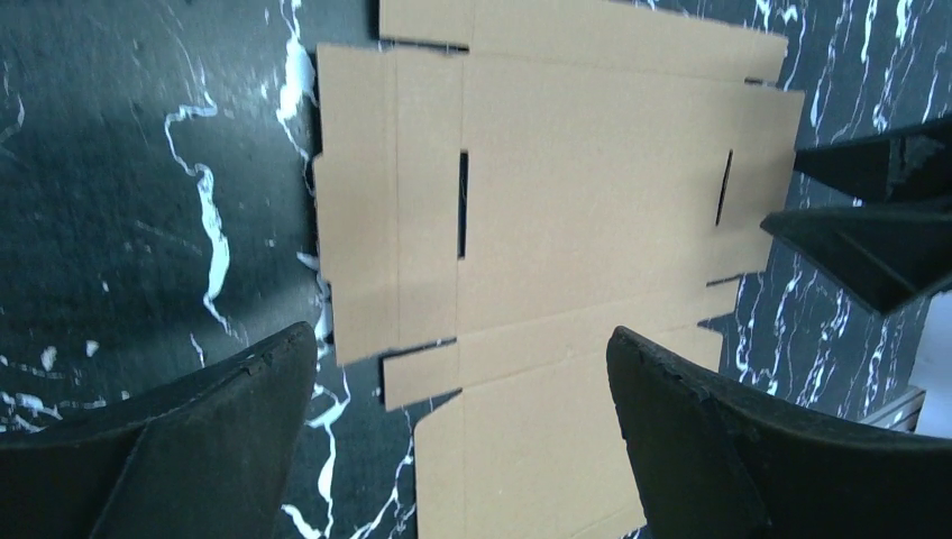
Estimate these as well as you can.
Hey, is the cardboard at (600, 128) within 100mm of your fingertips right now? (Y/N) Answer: N
